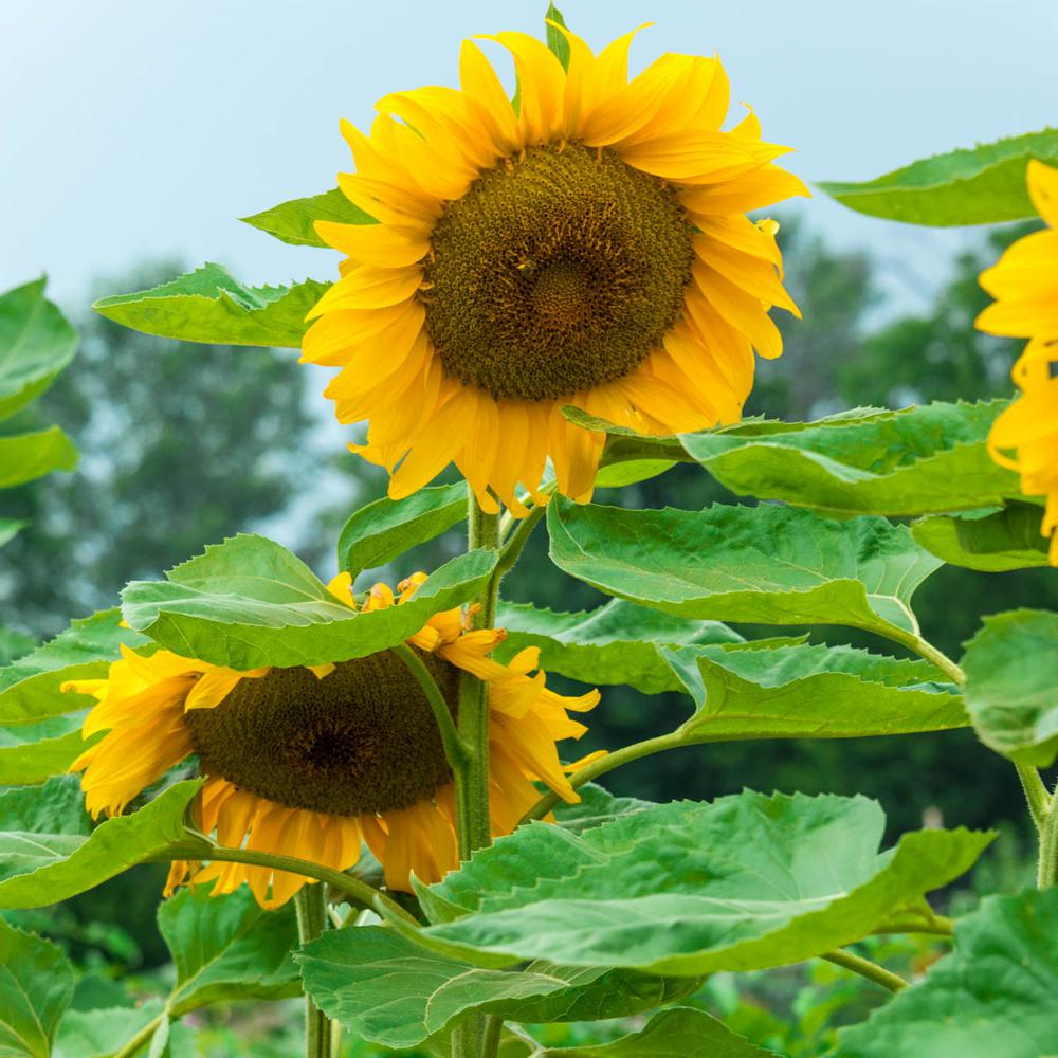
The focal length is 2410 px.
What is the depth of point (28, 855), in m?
1.263
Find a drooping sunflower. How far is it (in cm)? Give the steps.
Position in the image: (327, 751)
Edge pixels: (73, 764), (585, 730)
Apparent span = √((585 - 73)² + (764 - 730)²) = 513 px
True span ≈ 28.4 cm
Depth = focal length · true span / apparent span = 2410 · 28.4 / 513 = 133.4 cm
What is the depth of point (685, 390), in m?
1.340
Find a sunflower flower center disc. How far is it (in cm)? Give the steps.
Position in the image: (557, 273)
Edge pixels: (438, 351), (675, 195)
Apparent span = √((675 - 438)² + (351 - 195)²) = 284 px
True span ≈ 15.4 cm
Depth = focal length · true span / apparent span = 2410 · 15.4 / 284 = 130.7 cm
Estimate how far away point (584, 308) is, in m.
1.323
